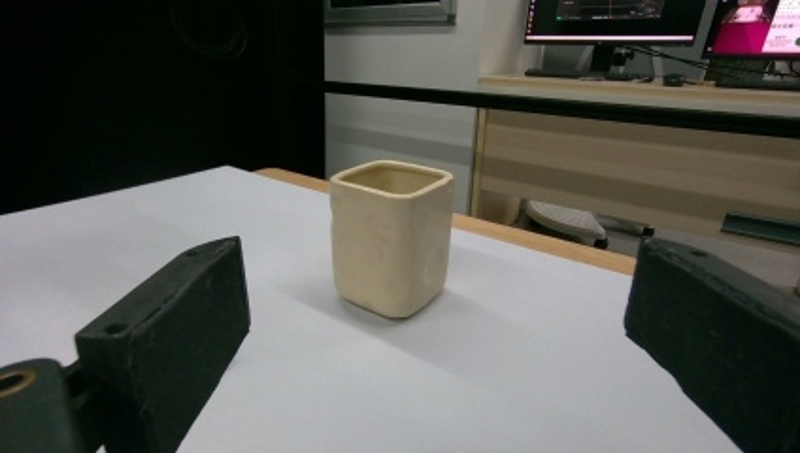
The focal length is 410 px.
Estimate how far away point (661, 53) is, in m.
1.58
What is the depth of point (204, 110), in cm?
148.7
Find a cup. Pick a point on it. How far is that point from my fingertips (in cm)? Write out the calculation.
Where the fingertips would meet: at (431, 250), depth ≈ 11.2 cm
Cup: at (391, 234), depth ≈ 28.9 cm
Ahead = object depth - fingertip depth = 28.9 - 11.2 = 17.7 cm
Right of the fingertips ≈ -1.4 cm
Down from the fingertips ≈ 0.0 cm
Total distance = √(ahead² + right² + down²) = √(17.7² + (-1.4)² + 0.0²) = 17.8 cm
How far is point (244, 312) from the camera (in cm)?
9.1
